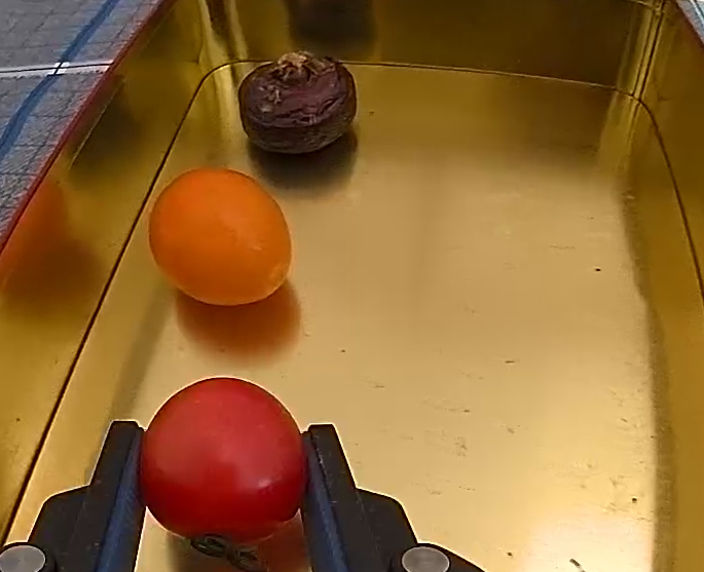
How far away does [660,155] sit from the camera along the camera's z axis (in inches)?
7.76

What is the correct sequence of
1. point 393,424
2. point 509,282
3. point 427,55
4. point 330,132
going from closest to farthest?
1. point 393,424
2. point 509,282
3. point 330,132
4. point 427,55

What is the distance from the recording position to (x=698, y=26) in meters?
0.264

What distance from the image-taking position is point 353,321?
16.6 cm

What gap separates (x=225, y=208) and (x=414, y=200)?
6.5 centimetres

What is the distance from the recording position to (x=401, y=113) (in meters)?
0.217

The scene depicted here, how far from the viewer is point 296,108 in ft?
0.626

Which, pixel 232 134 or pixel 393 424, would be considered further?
pixel 232 134

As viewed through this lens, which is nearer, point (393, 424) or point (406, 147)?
point (393, 424)

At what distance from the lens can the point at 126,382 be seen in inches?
6.09

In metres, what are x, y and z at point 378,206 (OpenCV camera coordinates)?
(0.008, -0.024, 0.190)

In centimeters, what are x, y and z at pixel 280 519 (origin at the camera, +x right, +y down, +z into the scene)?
(-1.1, 4.0, 10.3)

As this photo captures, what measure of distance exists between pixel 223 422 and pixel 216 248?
0.193 feet

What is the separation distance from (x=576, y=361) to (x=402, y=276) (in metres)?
0.053

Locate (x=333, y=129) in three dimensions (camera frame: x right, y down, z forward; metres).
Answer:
(-0.005, -0.049, 0.197)

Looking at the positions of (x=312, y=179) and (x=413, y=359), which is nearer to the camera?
(x=413, y=359)

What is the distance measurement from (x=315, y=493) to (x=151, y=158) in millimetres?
132

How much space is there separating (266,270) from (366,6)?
11.5 cm

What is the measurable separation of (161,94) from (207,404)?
127mm

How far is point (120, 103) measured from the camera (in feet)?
0.546

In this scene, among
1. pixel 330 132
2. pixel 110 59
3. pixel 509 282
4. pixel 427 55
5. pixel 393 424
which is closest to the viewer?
pixel 393 424

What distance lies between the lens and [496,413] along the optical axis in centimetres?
15.0

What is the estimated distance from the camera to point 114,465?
0.095 metres
